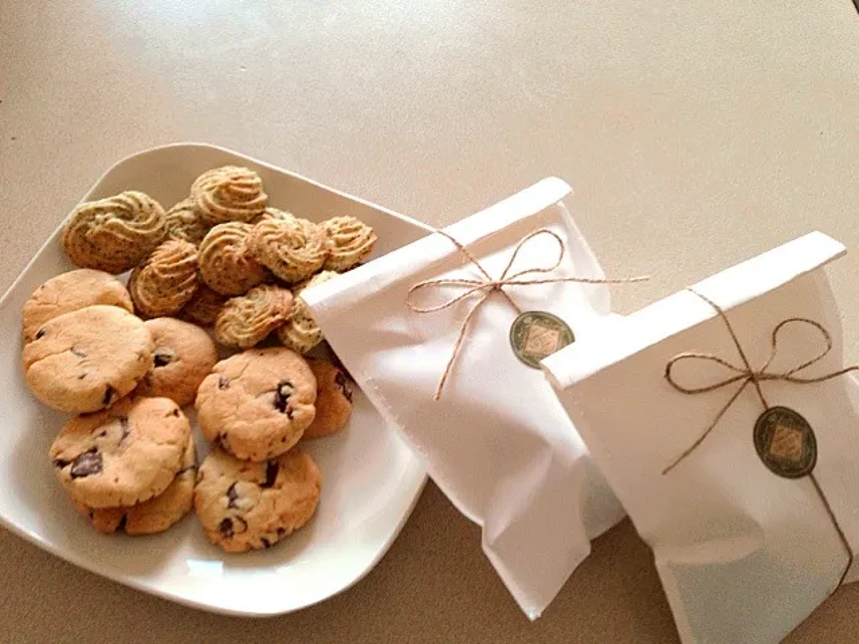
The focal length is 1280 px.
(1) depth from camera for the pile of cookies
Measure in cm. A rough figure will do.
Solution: 55
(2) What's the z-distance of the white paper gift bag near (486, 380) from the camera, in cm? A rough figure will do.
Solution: 51
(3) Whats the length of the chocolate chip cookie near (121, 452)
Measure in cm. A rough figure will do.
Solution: 6
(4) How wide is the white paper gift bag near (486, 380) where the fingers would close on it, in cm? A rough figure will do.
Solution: 10
